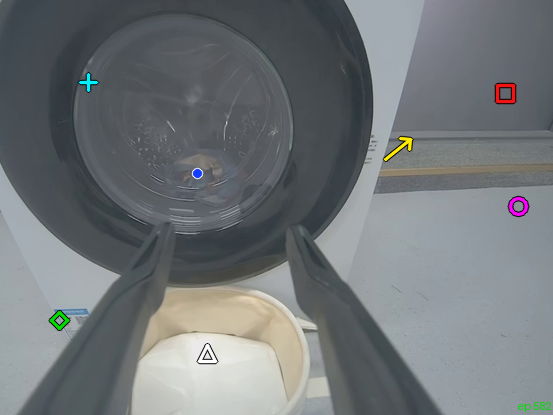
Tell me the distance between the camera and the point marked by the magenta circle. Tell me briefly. The depth is 129.0 cm.
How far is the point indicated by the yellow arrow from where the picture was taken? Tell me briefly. I'd say 157.7 cm.
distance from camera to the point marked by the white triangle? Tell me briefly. Somewhere near 51.3 cm.
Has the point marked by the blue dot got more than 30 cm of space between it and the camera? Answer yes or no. Yes
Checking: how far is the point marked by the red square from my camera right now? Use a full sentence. The camera is 155.0 cm from the point marked by the red square.
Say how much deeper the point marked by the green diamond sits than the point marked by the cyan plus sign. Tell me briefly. It's 18.9 cm farther away.
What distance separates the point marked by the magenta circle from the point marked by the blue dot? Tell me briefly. Looks like 143.0 cm.
